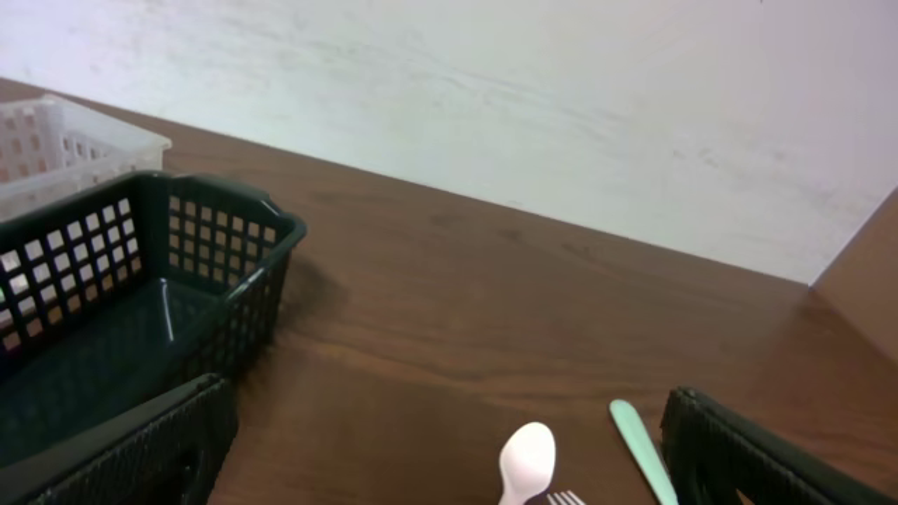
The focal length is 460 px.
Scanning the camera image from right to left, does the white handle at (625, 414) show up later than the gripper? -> no
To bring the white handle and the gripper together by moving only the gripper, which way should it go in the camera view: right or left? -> right
